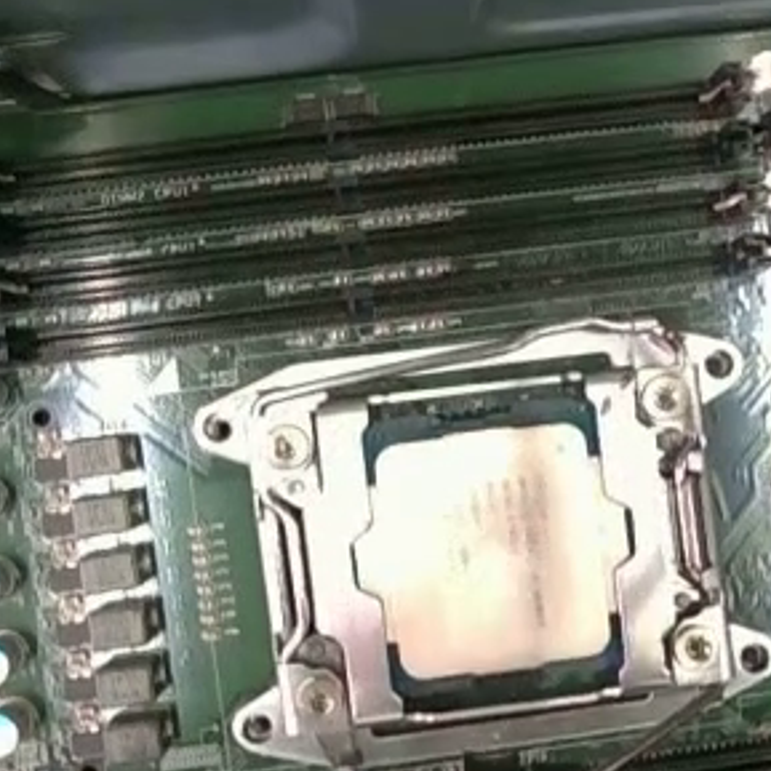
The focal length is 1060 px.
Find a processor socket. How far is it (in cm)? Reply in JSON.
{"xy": [484, 521], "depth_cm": 19.2}
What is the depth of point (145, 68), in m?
0.193
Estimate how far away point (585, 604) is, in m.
0.193
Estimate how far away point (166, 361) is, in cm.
19.7
